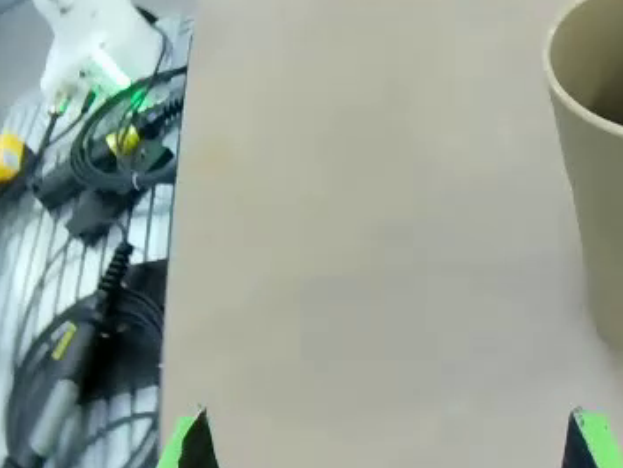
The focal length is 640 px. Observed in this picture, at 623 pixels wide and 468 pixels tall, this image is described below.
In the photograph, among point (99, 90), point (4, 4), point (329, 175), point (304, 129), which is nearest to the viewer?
point (329, 175)

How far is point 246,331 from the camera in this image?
0.373 metres

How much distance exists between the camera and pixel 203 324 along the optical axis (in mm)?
388

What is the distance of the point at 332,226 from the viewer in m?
0.398

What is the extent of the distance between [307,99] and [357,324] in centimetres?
20.7

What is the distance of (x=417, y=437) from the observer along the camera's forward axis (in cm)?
29.5

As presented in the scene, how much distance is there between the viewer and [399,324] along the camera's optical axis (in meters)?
0.337

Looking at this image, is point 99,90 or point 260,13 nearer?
point 260,13

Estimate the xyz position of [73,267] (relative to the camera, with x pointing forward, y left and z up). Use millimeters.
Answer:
(706, 274, -37)

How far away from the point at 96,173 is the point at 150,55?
0.742 ft

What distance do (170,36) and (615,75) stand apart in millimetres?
791

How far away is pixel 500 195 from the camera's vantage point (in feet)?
1.195

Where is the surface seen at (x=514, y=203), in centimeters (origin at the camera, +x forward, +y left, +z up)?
(35.5, -11.6, 1.7)

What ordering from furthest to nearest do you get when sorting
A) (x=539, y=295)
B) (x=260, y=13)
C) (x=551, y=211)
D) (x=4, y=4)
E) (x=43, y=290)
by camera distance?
(x=4, y=4) > (x=43, y=290) > (x=260, y=13) > (x=551, y=211) > (x=539, y=295)

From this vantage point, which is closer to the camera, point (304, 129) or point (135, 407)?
point (304, 129)

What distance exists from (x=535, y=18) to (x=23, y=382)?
58.8 cm

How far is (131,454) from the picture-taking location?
527mm

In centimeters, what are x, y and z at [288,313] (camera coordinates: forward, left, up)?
(37.0, 1.4, -4.6)

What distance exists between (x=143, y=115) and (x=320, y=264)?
49.4 centimetres

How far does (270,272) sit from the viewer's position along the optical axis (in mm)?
394

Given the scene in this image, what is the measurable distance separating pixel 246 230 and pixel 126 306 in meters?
0.237

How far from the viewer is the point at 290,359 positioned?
35.0 cm

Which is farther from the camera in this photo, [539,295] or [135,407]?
[135,407]
